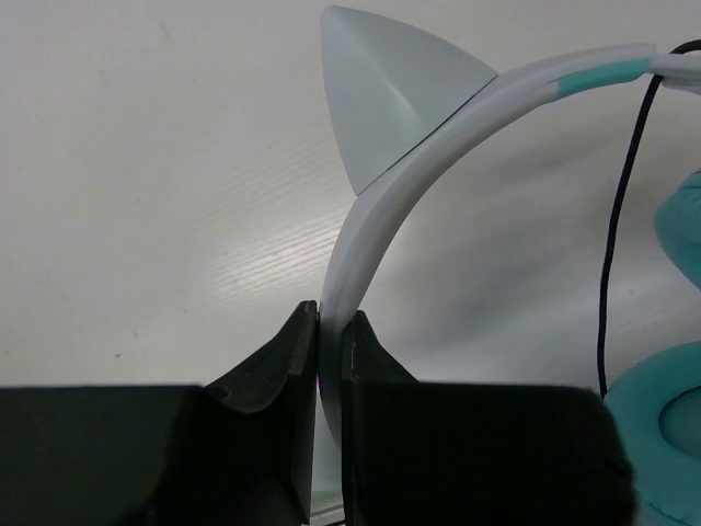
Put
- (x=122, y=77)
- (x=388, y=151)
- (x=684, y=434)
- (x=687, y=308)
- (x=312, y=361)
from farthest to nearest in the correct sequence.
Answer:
(x=122, y=77), (x=687, y=308), (x=684, y=434), (x=388, y=151), (x=312, y=361)

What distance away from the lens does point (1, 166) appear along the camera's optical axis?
36.4 cm

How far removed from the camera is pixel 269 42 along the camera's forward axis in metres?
0.32

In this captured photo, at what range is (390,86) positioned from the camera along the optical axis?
111mm

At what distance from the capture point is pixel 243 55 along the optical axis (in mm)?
325

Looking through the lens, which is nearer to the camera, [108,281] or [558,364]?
[558,364]

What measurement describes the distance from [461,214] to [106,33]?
0.31 m

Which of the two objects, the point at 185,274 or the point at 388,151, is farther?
the point at 185,274

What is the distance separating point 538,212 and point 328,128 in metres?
0.16

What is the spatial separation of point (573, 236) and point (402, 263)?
121 mm

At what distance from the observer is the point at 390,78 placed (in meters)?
0.11

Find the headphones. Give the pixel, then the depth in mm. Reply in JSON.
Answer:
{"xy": [438, 136], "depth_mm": 109}

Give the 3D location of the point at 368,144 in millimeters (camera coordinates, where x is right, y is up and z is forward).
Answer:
(5, 34, 121)

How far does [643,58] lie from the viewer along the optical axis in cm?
10.2

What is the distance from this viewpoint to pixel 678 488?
13.9 cm

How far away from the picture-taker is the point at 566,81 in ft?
0.34

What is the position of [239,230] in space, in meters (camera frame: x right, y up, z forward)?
(-0.087, 0.028, 0.336)

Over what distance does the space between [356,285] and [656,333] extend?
27.7 cm
